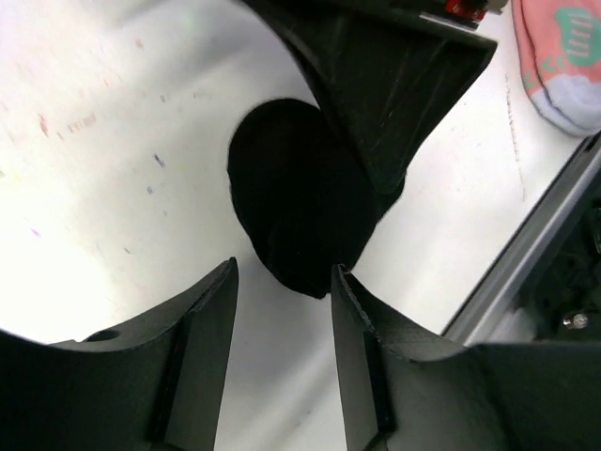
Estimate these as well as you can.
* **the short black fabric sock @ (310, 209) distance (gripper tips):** 46mm
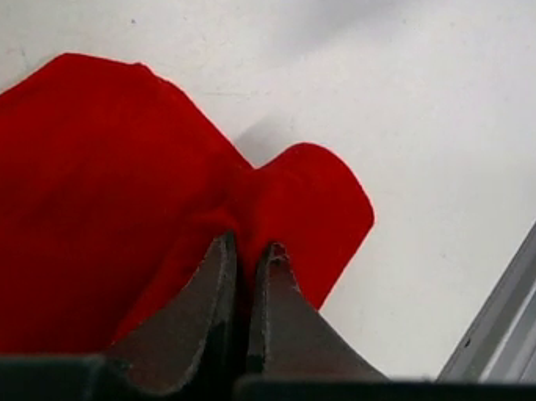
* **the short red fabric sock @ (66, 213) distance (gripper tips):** 45mm
